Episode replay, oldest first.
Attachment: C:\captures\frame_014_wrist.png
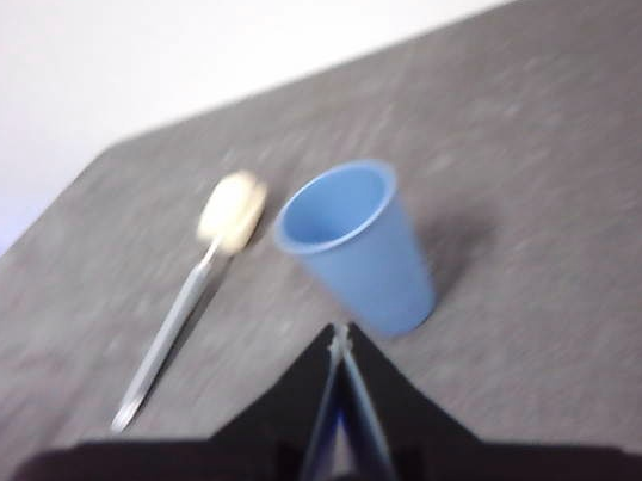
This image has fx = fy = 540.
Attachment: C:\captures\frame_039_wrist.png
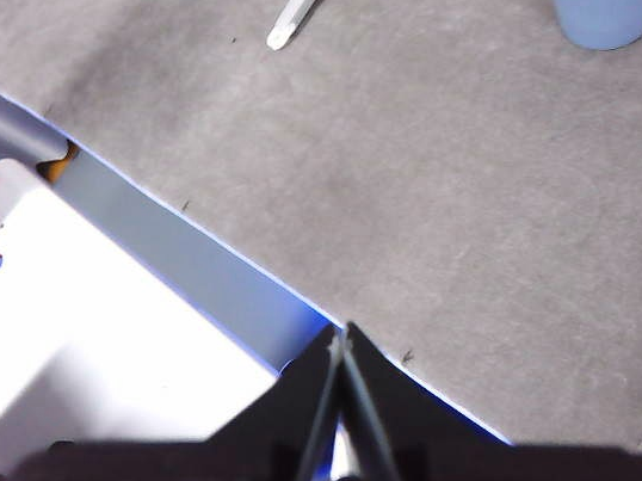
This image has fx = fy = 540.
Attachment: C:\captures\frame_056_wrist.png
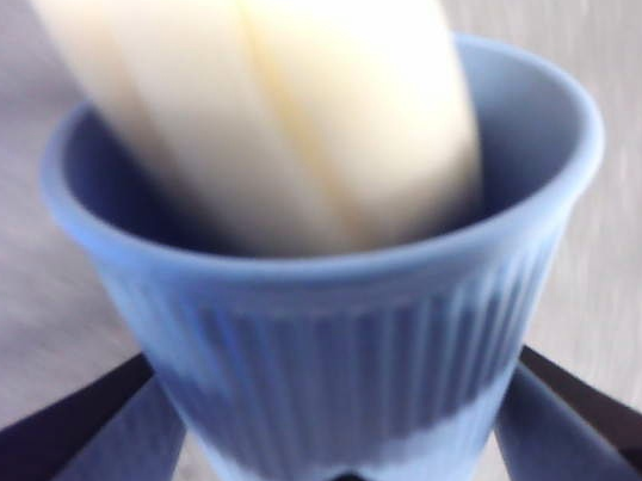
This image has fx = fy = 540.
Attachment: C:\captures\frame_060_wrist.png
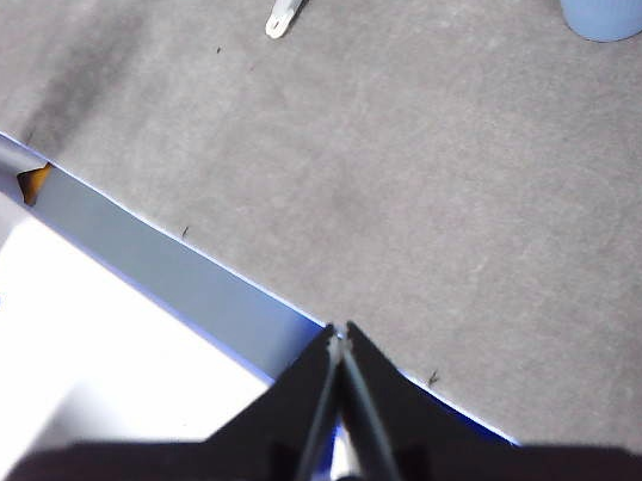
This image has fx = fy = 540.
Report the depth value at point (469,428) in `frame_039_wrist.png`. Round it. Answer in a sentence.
Point (469,428) in `frame_039_wrist.png` lies at roughly 8 cm from the camera.
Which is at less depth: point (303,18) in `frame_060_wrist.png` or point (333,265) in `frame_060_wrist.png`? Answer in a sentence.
Of point (303,18) in `frame_060_wrist.png` and point (333,265) in `frame_060_wrist.png`, the camera is closer to point (333,265) in `frame_060_wrist.png`.
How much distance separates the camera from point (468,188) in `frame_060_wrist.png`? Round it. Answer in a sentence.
From the lens, point (468,188) in `frame_060_wrist.png` is about 34 cm away.
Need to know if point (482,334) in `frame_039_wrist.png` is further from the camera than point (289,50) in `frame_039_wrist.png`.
nope
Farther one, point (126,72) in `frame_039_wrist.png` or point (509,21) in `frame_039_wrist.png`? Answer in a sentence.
In terms of distance to the camera, between point (126,72) in `frame_039_wrist.png` and point (509,21) in `frame_039_wrist.png` the larger belongs to point (126,72) in `frame_039_wrist.png`.
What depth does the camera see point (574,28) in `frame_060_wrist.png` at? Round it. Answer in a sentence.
The image puts point (574,28) in `frame_060_wrist.png` at a depth of 33 cm.
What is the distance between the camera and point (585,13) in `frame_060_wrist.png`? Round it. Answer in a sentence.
Judging by eye, point (585,13) in `frame_060_wrist.png` is 30 cm from the camera.
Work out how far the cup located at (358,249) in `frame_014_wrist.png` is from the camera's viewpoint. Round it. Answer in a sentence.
The scene depth at the cup located at (358,249) in `frame_014_wrist.png` is 31 cm.
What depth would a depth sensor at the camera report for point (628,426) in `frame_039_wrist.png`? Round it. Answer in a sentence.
Relative to the camera, point (628,426) in `frame_039_wrist.png` sits at a depth of 27 cm.
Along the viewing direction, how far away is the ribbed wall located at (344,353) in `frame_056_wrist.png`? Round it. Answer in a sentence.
The distance between the lens and the ribbed wall located at (344,353) in `frame_056_wrist.png` is 7 cm.
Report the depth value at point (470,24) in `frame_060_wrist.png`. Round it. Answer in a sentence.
The distance from the camera to point (470,24) in `frame_060_wrist.png` comes out to 37 cm.
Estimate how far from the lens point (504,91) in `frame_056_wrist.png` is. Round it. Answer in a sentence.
From the lens, point (504,91) in `frame_056_wrist.png` is about 11 cm away.
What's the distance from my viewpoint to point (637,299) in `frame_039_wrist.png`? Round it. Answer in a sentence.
Seen from the camera, point (637,299) in `frame_039_wrist.png` lies at a depth of 29 cm.
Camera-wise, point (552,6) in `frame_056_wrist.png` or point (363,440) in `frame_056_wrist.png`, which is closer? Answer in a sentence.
Between point (552,6) in `frame_056_wrist.png` and point (363,440) in `frame_056_wrist.png`, the lens is nearest to point (363,440) in `frame_056_wrist.png`.
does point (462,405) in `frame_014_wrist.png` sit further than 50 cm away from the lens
nope
